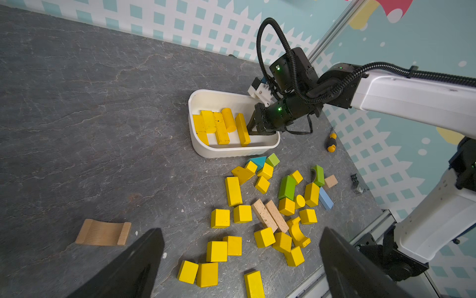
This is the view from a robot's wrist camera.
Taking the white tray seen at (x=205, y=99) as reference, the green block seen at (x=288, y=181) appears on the right side in the photo.
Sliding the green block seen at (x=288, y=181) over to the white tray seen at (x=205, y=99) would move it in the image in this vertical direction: up.
